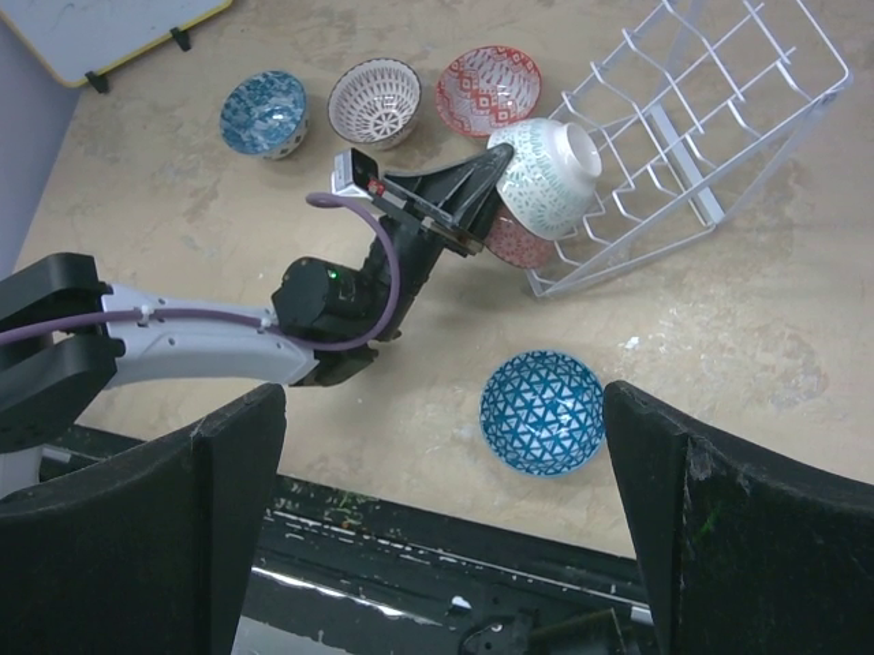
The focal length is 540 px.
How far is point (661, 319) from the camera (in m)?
0.543
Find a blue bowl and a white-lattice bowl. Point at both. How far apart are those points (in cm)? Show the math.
Blue bowl: at (541, 405), depth: about 54.0 cm
White-lattice bowl: at (374, 103), depth: about 66.0 cm
Gap in the image plane: about 40.3 cm
Depth gap = 66.0 - 54.0 = 12.0 cm
Distance = sqrt(gap in the image plane^2 + depth gap^2) = sqrt(40.3^2 + 12.0^2) = 42.0 cm
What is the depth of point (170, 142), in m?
0.756
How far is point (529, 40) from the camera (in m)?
0.660
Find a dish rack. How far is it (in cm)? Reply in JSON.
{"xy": [727, 142], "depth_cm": 57.1}
